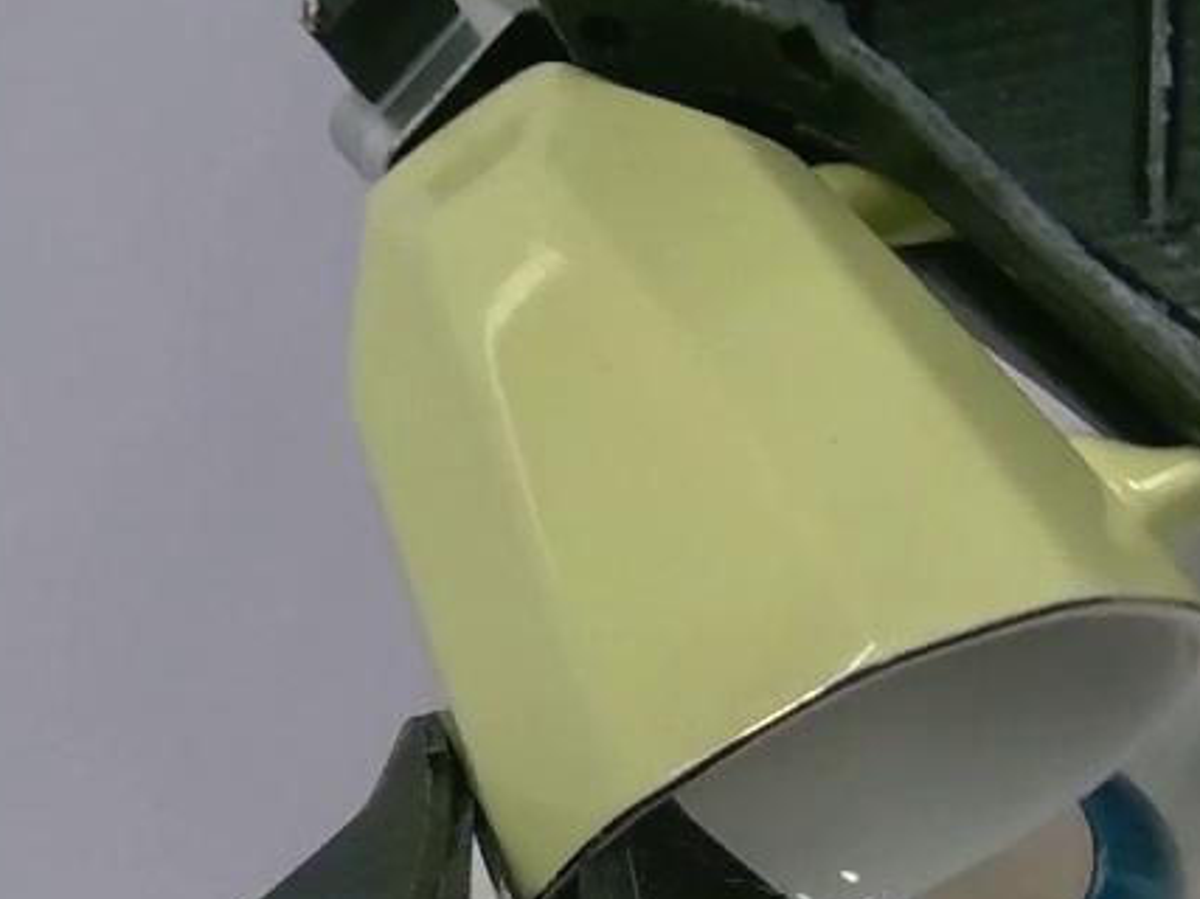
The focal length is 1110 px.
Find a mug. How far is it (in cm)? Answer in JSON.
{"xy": [754, 557], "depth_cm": 10.3}
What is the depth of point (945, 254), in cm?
13.7
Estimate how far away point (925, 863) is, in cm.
15.6
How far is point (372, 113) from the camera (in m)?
0.193
